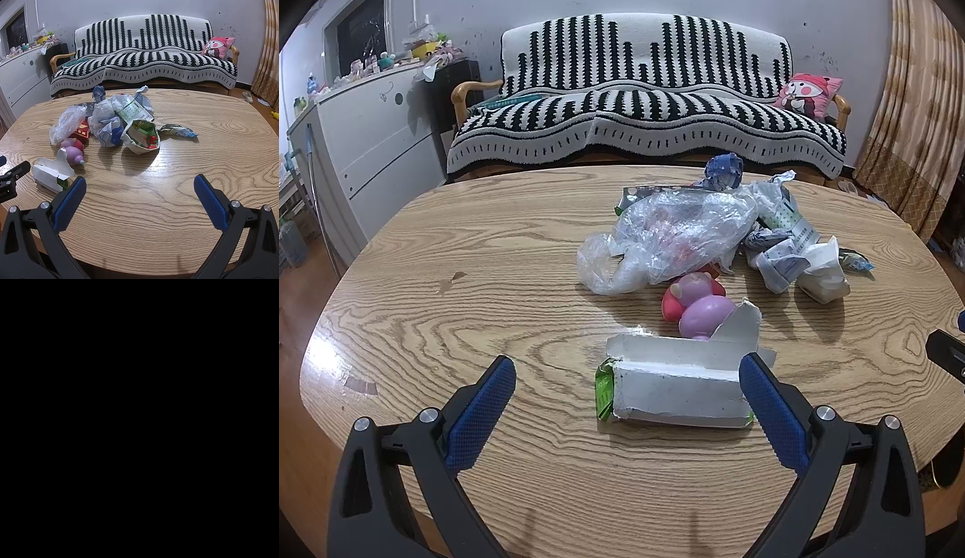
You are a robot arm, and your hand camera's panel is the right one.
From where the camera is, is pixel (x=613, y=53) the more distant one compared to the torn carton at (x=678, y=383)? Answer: yes
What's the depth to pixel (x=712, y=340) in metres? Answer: Pixel (x=712, y=340) is at a depth of 0.180 metres.
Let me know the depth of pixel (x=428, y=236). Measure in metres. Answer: Pixel (x=428, y=236) sits 0.358 metres from the camera.
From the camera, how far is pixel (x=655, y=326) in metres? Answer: The distance between the lens and pixel (x=655, y=326) is 0.239 metres.
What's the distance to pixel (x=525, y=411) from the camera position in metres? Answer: The z-distance from the camera to pixel (x=525, y=411) is 0.186 metres.
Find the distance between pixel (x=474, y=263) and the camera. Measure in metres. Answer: The z-distance from the camera to pixel (x=474, y=263) is 0.305 metres.
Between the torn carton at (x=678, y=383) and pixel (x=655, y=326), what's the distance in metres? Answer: The distance of the torn carton at (x=678, y=383) from pixel (x=655, y=326) is about 0.082 metres.
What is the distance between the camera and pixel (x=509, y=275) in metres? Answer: The camera depth at pixel (x=509, y=275) is 0.289 metres.
